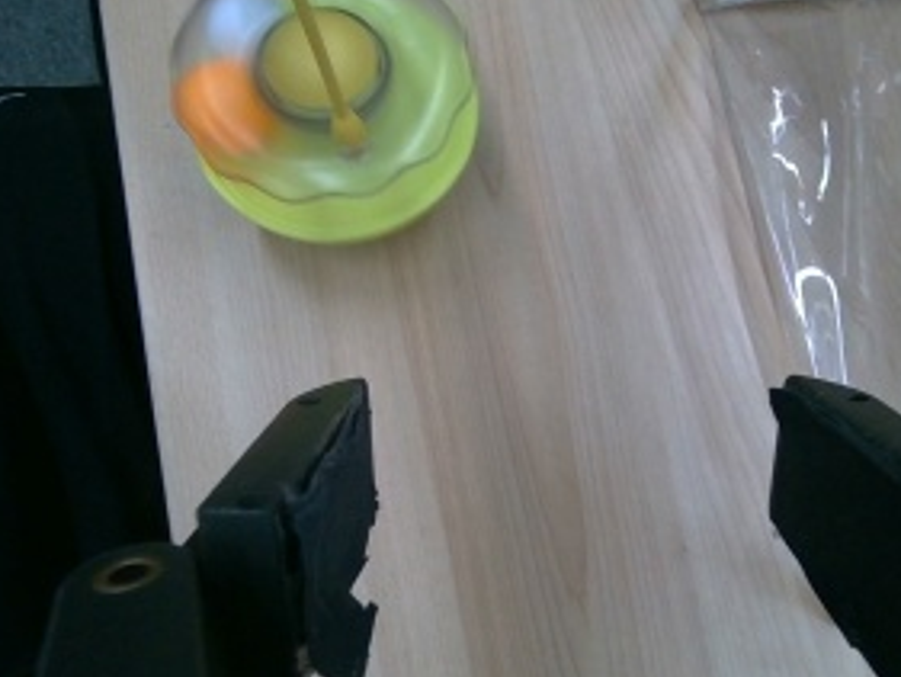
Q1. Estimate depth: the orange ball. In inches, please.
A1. 7.5 inches.

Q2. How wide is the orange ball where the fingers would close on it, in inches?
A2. 0.9 inches.

